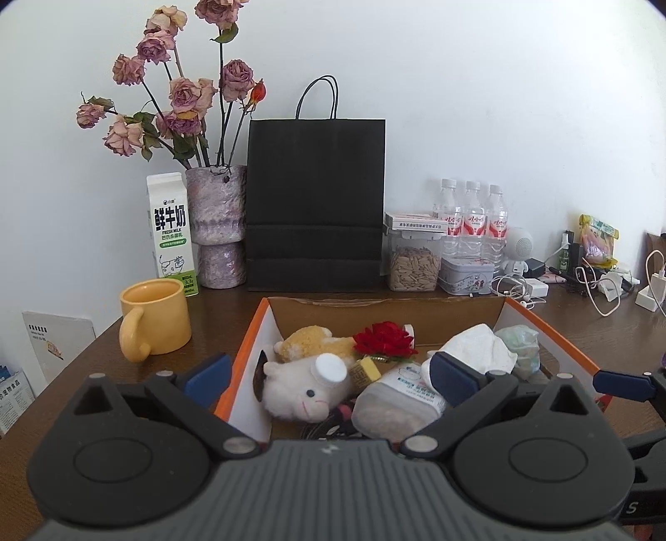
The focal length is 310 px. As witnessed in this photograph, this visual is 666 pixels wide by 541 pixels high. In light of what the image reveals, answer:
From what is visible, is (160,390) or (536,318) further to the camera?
(536,318)

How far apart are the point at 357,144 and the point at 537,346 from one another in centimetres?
43.4

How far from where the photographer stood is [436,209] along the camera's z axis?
25.52 inches

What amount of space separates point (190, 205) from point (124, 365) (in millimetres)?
328

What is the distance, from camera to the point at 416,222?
1.663ft

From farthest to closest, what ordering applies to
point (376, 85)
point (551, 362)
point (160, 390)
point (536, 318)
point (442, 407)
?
point (376, 85), point (536, 318), point (551, 362), point (442, 407), point (160, 390)

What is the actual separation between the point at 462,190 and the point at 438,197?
5.8 cm

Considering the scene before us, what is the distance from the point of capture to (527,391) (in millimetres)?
78

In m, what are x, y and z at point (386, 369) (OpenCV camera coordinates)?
(0.049, 0.080, 0.260)

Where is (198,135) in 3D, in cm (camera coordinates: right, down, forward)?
(-23.2, -24.9, 46.8)

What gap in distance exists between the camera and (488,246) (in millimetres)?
649

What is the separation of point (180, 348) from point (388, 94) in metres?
0.63

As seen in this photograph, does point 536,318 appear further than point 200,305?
No

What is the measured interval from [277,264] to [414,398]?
414 millimetres

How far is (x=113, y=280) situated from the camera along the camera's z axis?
0.70 meters

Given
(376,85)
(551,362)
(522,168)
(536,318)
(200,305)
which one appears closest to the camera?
(551,362)

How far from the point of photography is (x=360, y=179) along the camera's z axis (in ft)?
1.76

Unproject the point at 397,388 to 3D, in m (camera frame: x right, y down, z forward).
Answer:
(0.053, 0.087, 0.233)

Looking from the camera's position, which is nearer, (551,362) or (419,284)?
(551,362)

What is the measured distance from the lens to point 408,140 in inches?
24.41

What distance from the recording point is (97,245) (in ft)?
2.19

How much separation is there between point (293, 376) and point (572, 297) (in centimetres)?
67.3

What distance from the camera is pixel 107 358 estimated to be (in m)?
0.33
